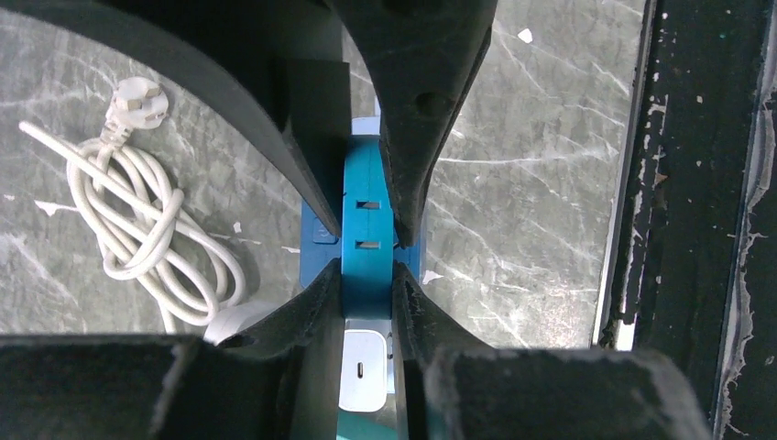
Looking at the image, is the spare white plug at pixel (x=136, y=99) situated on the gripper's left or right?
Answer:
Horizontally, the spare white plug at pixel (x=136, y=99) is offset from the gripper to the left.
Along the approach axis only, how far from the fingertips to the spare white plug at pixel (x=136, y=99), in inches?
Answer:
Looking down the gripper's axis, the fingertips are behind the spare white plug at pixel (x=136, y=99) by 5.9 inches.
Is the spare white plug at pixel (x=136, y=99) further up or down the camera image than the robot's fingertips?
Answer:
The spare white plug at pixel (x=136, y=99) is further up in the camera image.
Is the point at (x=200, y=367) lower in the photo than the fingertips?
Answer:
Yes.
